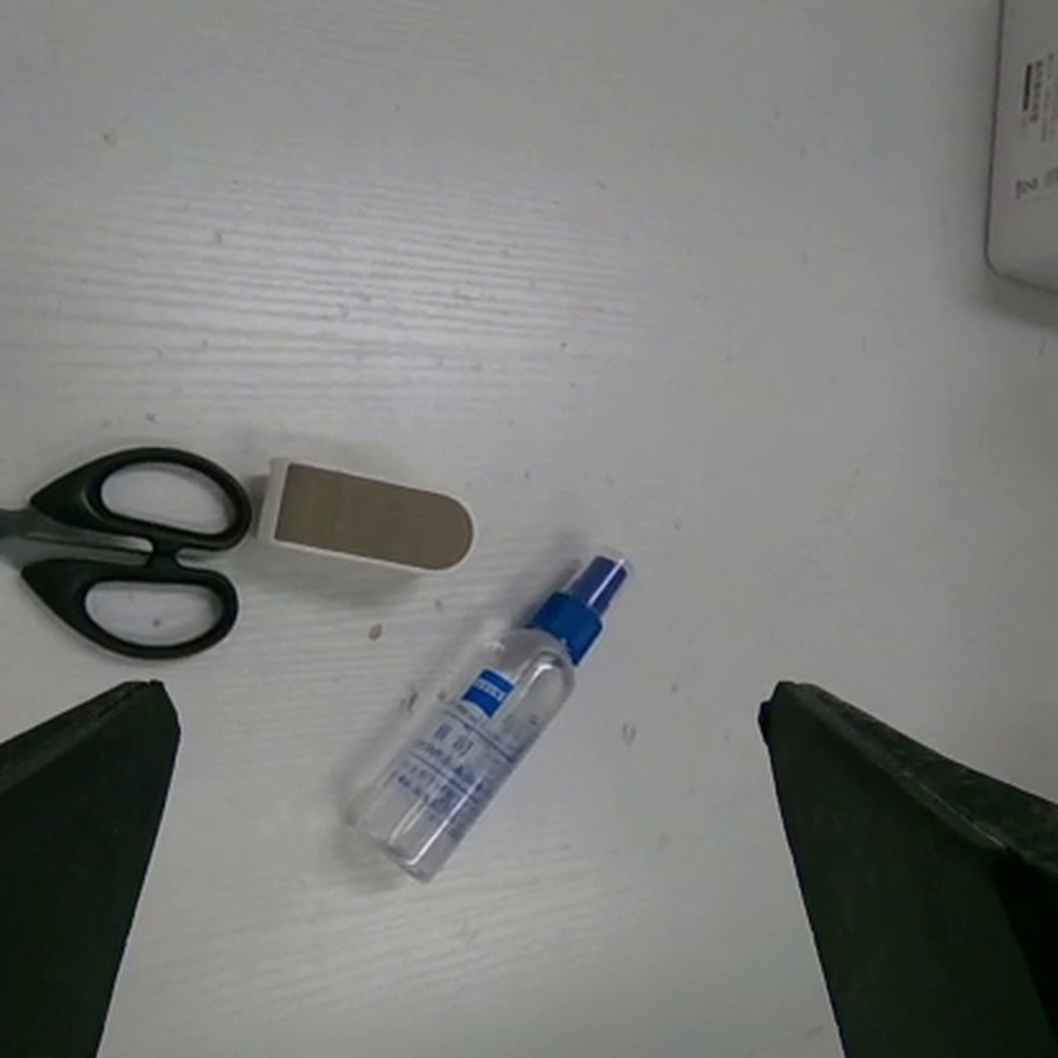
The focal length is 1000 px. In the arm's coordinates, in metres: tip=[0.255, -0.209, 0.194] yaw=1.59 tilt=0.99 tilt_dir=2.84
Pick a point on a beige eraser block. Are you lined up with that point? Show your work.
Beige eraser block: at (324, 509)
Where the gripper would land if lowered vertically: (238, 660)
Gap right in the picture ~ 0.019 m
Gap up in the picture ~ 0.046 m
Picture right, in the arm's axes = (cos(yaw), sin(yaw)) = (cos(1.59), sin(1.59)) = (-0.019, 1.000)
Picture up, in the arm's axes = (-sin(yaw), cos(yaw)) = (-1.000, -0.019)
Move = gap right * picture right + gap up * picture up = 0.019 * (-0.019, 1.000) + 0.046 * (-1.000, -0.019) = (-0.046, 0.018) m
New position = tip + move = (0.255, -0.209) + (-0.046, 0.018) = (0.209, -0.191) m
Distance to move = sqrt((-0.046)**2 + 0.018**2) = 0.049 m
Lined up (within 0.02 m)? 0.049 >= 0.02, so no
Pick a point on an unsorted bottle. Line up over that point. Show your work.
Unsorted bottle: at (425, 802)
Where the gripper would land if lowered vertically: (238, 660)
Gap right in the picture ~ 0.054 m
Gap up in the picture ~ -0.046 m
Picture right, in the arm's axes = (cos(yaw), sin(yaw)) = (cos(1.59), sin(1.59)) = (-0.019, 1.000)
Picture up, in the arm's axes = (-sin(yaw), cos(yaw)) = (-1.000, -0.019)
Move = gap right * picture right + gap up * picture up = 0.054 * (-0.019, 1.000) + (-0.046) * (-1.000, -0.019) = (0.045, 0.055) m
New position = tip + move = (0.255, -0.209) + (0.045, 0.055) = (0.300, -0.154) m
Distance to move = sqrt(0.045**2 + 0.055**2) = 0.071 m
Lined up to begin with (within 0.02 m)? 0.071 >= 0.02, so no
